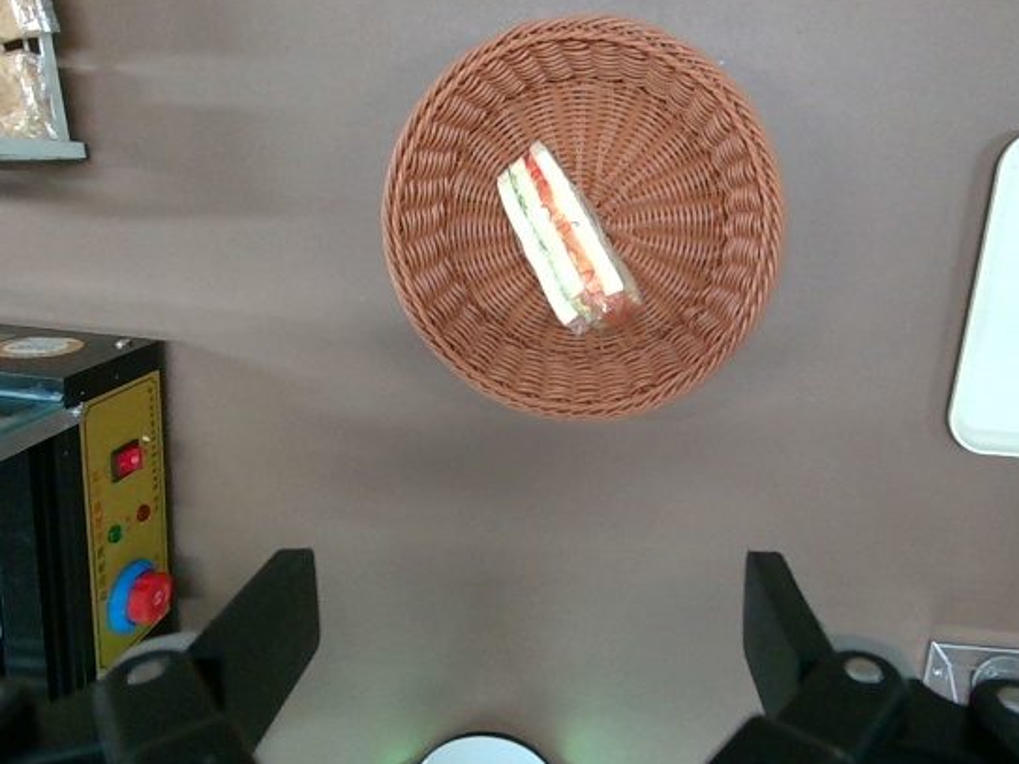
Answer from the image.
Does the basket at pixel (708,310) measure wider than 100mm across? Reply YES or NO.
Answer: YES
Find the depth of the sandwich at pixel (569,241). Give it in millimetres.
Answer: The depth is 491mm.
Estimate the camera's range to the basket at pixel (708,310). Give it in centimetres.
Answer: I'd estimate 57.0cm.
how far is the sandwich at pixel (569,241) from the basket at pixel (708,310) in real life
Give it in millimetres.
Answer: Estimated: 140mm.
